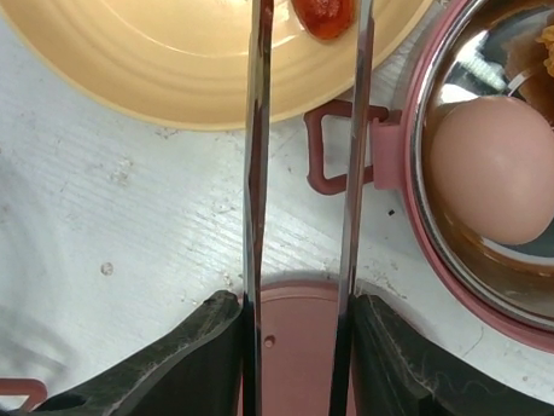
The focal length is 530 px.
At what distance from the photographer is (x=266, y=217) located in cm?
24.4

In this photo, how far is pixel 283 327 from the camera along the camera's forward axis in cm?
25.3

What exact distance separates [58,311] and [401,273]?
0.574ft

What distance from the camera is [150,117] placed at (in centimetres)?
21.6

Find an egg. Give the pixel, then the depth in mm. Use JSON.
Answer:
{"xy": [497, 171], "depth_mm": 184}

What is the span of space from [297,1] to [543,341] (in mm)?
156

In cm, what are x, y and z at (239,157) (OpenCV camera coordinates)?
(-1.7, -2.3, 24.2)

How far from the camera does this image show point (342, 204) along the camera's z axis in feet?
0.785

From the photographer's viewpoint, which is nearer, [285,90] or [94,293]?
[285,90]

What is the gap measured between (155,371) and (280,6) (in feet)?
0.589

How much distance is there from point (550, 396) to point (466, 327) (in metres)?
0.055

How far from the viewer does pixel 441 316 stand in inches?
9.58

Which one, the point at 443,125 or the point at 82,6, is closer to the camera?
the point at 443,125

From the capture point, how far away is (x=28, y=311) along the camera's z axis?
0.906 feet

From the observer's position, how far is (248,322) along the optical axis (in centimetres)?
12.7

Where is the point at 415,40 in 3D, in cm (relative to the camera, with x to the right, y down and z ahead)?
(5.8, -7.0, 21.9)

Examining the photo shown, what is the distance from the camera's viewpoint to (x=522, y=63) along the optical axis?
212 mm
